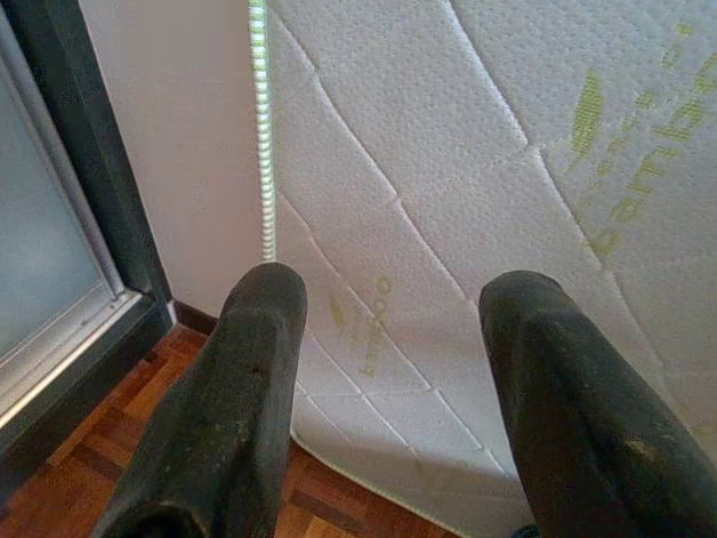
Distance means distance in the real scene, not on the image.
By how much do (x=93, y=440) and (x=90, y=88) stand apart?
0.549 m

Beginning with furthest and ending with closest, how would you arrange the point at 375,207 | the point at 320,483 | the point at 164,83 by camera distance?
the point at 320,483 → the point at 164,83 → the point at 375,207

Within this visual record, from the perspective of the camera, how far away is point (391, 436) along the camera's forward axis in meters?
0.593

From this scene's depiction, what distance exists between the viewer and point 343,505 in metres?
0.722

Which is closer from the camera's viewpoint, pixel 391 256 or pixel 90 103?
pixel 391 256

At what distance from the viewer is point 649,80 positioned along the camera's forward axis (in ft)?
0.747

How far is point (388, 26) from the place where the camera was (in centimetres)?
26.4

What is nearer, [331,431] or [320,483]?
[331,431]

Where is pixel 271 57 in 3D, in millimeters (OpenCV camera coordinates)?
(-58, -141, 310)

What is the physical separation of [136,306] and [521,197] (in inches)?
29.23

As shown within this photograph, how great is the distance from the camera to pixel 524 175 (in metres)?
0.288

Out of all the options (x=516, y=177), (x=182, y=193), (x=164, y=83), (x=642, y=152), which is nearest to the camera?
(x=642, y=152)

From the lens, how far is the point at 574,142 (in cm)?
26.2

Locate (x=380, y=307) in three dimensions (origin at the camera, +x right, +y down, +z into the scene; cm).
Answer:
(2.1, 3.6, 43.5)

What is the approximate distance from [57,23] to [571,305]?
610mm

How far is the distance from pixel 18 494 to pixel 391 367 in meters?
0.627

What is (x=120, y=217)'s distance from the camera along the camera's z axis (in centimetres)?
70.9

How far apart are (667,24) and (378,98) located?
0.154 meters

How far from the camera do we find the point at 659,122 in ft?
0.781

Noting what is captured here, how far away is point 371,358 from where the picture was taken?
0.495 metres

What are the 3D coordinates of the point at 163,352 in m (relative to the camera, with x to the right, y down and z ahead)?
(-0.365, 0.157, 0.875)

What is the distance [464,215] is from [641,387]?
27.0cm

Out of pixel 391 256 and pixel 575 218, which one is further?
pixel 391 256
